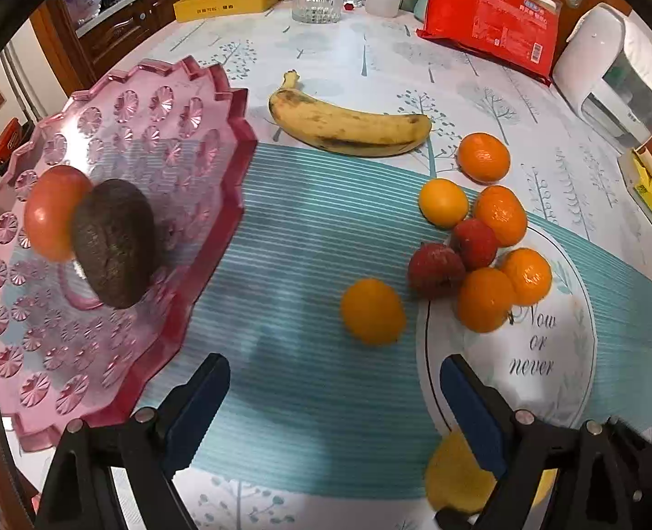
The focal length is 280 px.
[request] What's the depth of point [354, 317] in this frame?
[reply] 5.5 inches
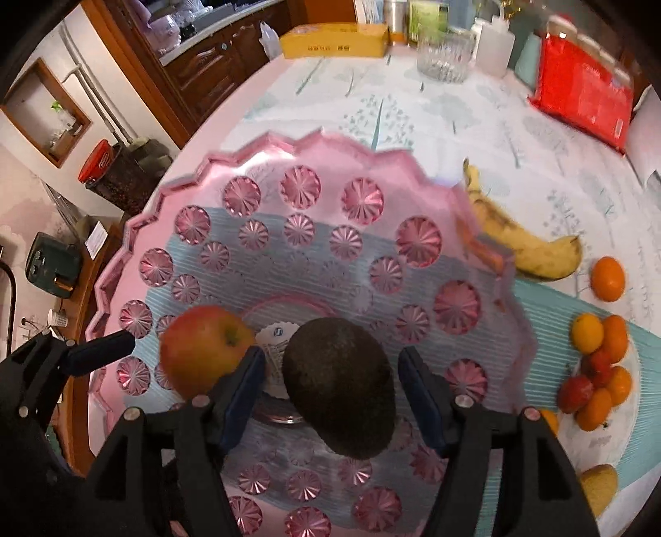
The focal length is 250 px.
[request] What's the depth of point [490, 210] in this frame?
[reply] 6.2 inches
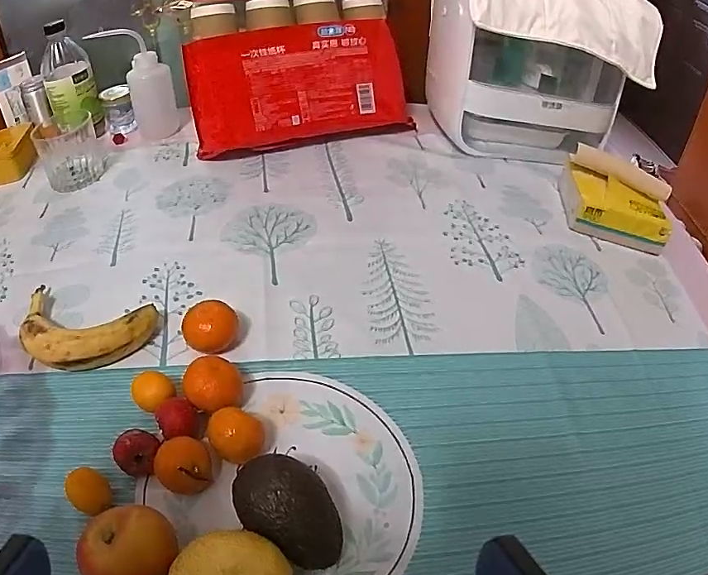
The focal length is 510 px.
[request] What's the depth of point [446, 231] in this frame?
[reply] 21.8 inches
